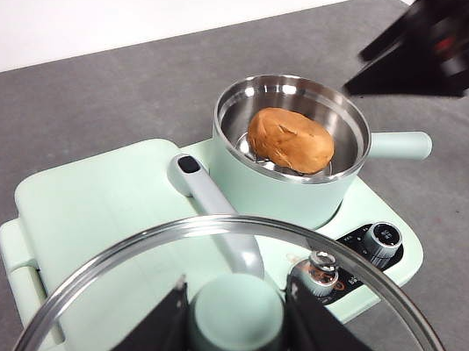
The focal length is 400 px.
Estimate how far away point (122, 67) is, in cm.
65.3
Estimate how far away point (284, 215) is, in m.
0.383
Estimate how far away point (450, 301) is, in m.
0.449
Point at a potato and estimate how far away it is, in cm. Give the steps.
Pixel: (282, 136)
Edge pixels: (248, 126), (333, 154)
Apparent span = √((333 − 248)² + (154 − 126)²) = 89 px
Real span ≈ 9.0 cm
Depth = focal length × real span / apparent span = 400 × 9.0 / 89 = 40.4 cm
